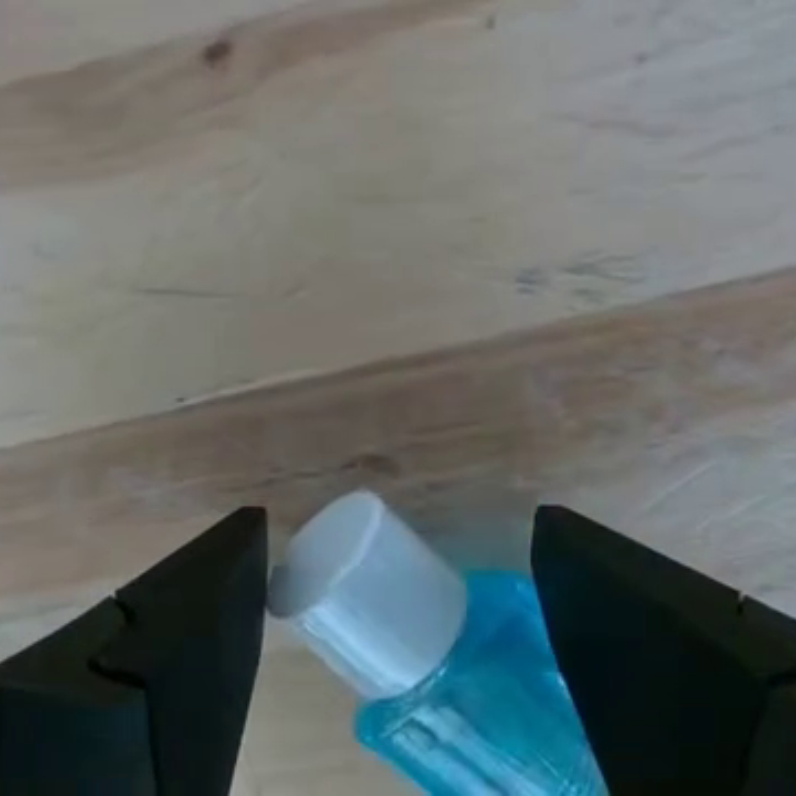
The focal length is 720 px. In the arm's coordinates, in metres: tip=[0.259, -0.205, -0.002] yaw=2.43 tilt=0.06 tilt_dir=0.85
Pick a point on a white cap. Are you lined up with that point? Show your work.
White cap: at (365, 593)
Where the gripper would land: (397, 530)
Offset right in the picture ~ -0.005 m
Offset up in the picture ~ -0.003 m
Picture right, in the arm's axes = (cos(yaw), sin(yaw)) = (cos(2.43), sin(2.43)) = (-0.757, 0.653)
Picture up, in the arm's axes = (-sin(yaw), cos(yaw)) = (-0.653, -0.757)
Move = offset right * picture right + offset up * picture up = -0.005 * (-0.757, 0.653) + (-0.003) * (-0.653, -0.757) = (0.006, -0.001) m
Goal = tip + move = (0.259, -0.205) + (0.006, -0.001) = (0.265, -0.206) m
Length of the move = sqrt(0.006**2 + (-0.001)**2) = 0.006 m
Lined up (within 0.02 m)? 0.006 < 0.02, so yes
